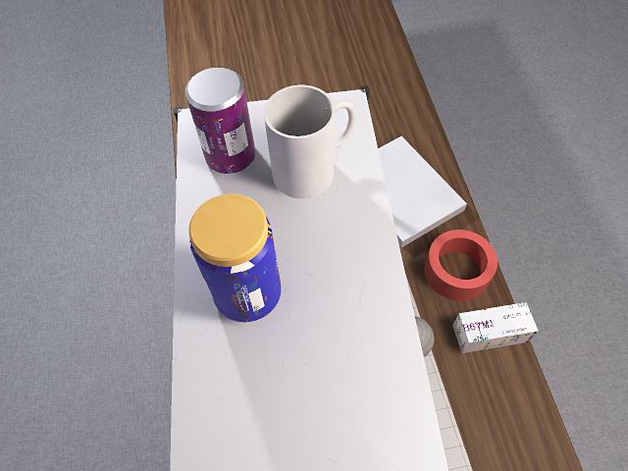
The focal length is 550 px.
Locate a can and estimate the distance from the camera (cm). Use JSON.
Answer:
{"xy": [222, 119], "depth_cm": 60.1}

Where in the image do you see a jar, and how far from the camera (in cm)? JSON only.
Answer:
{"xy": [236, 256], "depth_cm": 46.8}

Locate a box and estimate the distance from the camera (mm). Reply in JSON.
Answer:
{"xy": [415, 191], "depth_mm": 985}

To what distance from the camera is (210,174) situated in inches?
27.23

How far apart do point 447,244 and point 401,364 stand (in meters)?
0.40

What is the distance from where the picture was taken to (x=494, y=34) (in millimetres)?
2160

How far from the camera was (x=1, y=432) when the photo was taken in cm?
143.0

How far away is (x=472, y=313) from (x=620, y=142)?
1.37 meters

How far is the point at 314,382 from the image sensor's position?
556mm

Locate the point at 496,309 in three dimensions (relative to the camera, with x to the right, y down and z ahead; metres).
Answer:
(0.274, 0.112, 0.840)

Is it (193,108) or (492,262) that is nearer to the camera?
(193,108)

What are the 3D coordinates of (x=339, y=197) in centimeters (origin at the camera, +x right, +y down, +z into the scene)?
(3.0, -4.6, 66.9)

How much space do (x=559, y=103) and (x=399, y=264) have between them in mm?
1630

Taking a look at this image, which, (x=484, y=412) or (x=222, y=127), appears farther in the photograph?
(x=484, y=412)

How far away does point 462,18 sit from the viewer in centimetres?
221.4

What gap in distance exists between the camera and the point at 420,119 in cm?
110.1

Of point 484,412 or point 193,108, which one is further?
point 484,412

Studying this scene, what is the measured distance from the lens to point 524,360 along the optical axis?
33.53 inches

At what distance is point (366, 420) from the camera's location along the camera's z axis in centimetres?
53.6

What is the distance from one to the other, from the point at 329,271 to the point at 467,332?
0.31 meters
